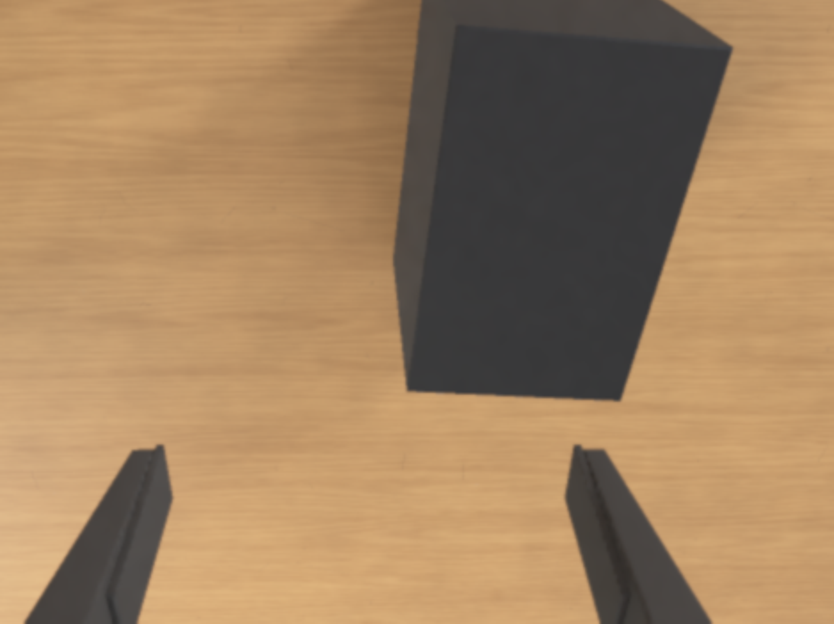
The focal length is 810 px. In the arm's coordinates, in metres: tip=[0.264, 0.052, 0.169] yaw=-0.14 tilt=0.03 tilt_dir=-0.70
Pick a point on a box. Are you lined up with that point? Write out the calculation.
Box: at (545, 182)
Where the gripper would land: (354, 69)
Offset right in the picture ≈ 0.057 m
Offset up in the picture ≈ -0.006 m
Picture right, in the arm's axes = (cos(yaw), sin(yaw)) = (cos(-0.14), sin(-0.14)) = (0.990, -0.140)
Picture up, in the arm's axes = (-sin(yaw), cos(yaw)) = (0.140, 0.990)
Move = offset right × picture right + offset up × picture up = 0.057 × (0.990, -0.140) + (-0.006) × (0.140, 0.990) = (0.056, -0.014) m
Goal = tip + move = (0.264, 0.052) + (0.056, -0.014) = (0.320, 0.038) m
Distance to move = √(0.056² + (-0.014)²) = 0.058 m
Lined up (within 0.02 m)? 0.058 ≥ 0.02, so no
